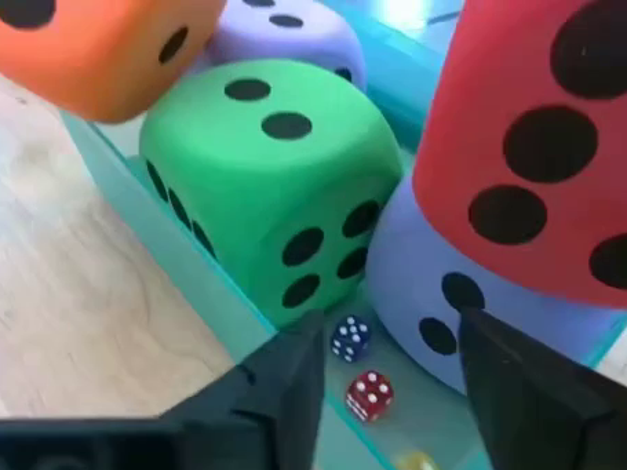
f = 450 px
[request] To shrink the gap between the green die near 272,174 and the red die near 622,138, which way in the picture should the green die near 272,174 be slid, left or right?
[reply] Right.
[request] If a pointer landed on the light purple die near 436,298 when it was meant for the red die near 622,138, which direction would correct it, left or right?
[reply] Right.
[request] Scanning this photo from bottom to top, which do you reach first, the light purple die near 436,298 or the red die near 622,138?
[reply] The light purple die.
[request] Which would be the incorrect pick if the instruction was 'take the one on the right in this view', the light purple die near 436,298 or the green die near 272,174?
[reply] The green die.
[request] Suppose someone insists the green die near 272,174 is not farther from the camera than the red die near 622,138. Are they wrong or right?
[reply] Wrong.
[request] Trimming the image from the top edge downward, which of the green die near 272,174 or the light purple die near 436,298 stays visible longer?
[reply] The light purple die.
